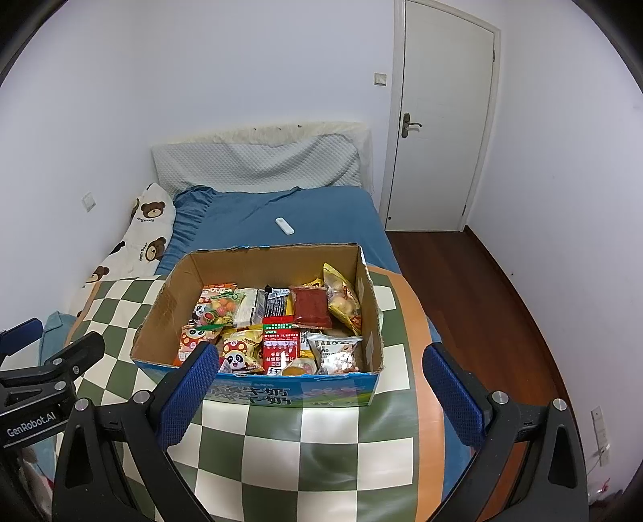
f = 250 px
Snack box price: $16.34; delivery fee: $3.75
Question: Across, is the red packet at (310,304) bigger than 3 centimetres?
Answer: yes

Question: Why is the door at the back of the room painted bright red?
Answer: It isn't red; the door is white.

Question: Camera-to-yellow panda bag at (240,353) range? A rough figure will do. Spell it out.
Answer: thirty-four centimetres

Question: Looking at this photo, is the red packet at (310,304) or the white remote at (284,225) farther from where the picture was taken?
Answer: the white remote

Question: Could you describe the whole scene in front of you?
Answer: I'm looking at a bedroom with a cardboard box full of colourful snack packets resting on a green-and-white checkered cloth. Behind the box is a bed with blue bedding, a bear-print pillow and a small white remote. My gripper arms reach in from both sides, and a closed white door stands at the back above a dark wooden floor.

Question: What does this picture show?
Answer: It shows an open cardboard box of packaged snacks on a checkered cloth by a blue bed, with your two black grippers on either side.

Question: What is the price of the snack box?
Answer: $16.34

